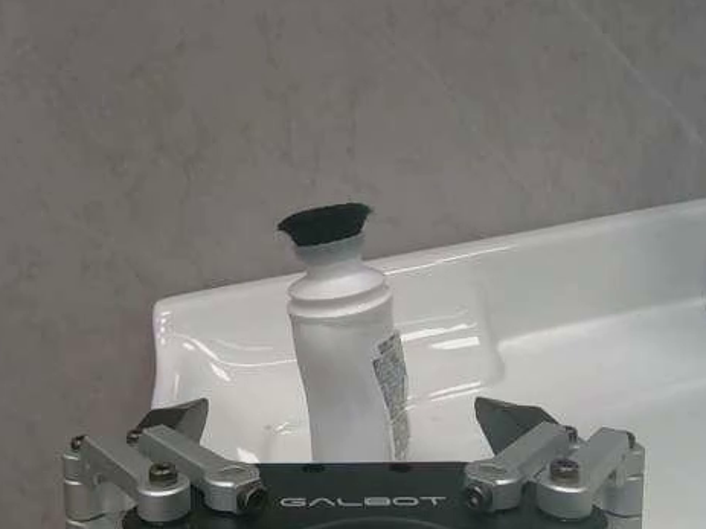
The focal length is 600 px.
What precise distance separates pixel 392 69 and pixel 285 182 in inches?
3.94

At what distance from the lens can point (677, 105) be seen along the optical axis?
44.3 cm

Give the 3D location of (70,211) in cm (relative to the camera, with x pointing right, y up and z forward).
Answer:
(-18.0, 3.4, 37.3)

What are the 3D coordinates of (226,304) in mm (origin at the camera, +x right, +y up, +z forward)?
(-83, -26, 389)

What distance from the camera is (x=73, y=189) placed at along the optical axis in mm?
370

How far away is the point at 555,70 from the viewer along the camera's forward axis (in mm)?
416

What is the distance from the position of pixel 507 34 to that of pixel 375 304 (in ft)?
0.880

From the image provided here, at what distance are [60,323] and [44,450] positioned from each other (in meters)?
0.099

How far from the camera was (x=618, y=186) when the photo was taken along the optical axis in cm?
45.0

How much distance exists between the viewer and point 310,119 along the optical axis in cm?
38.9

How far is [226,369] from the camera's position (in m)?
0.374

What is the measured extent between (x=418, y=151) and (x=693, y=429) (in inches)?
9.26

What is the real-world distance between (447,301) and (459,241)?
1.98 inches

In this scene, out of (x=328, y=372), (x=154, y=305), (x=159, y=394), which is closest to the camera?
(x=328, y=372)

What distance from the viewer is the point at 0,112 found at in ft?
1.144

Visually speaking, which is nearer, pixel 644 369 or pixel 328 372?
pixel 328 372

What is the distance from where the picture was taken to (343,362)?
0.210 metres

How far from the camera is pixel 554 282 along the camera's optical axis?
0.427 m

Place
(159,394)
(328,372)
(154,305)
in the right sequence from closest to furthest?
(328,372) < (159,394) < (154,305)

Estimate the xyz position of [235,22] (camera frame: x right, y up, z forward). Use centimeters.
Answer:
(-7.2, 14.8, 36.3)

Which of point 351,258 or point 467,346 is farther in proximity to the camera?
point 467,346

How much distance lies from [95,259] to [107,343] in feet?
0.197

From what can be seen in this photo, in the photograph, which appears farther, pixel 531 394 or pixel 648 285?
pixel 648 285
